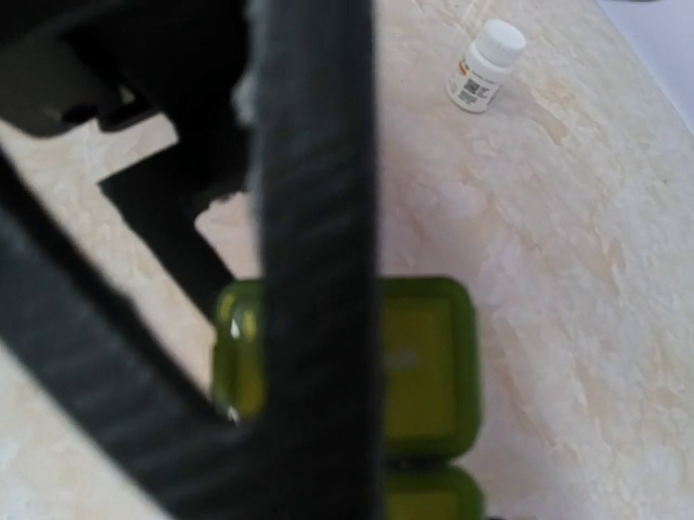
Measure the white pill bottle for me, longest side.
A) 3.0 centimetres
B) 4.4 centimetres
C) 6.4 centimetres
C
How far should the jaws open to grab the white pill bottle?
A) 6.2 centimetres
B) 3.2 centimetres
B
